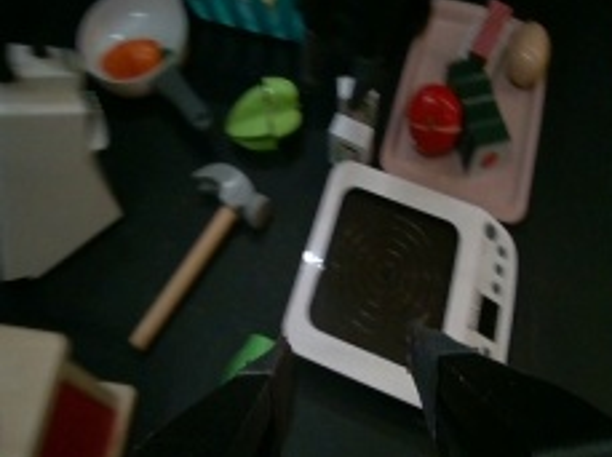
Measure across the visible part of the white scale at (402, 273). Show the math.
Physical size: about 18.3 cm
Opposite edges: (305, 252), (509, 331)
Size in pixels = sqrt((509 - 305)^2 + (331 - 252)^2) = 219 px
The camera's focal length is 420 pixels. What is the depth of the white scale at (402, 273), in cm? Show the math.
Distance = focal length * physical size / size in pixels = 420 * 18.3 / 219 = 35.1 cm
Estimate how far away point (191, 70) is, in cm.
46.8
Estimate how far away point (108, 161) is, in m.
0.426
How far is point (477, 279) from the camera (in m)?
0.354
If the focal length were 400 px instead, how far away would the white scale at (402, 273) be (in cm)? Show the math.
Distance = focal length * physical size / size in pixels = 400 * 18.3 / 219 = 33.4 cm
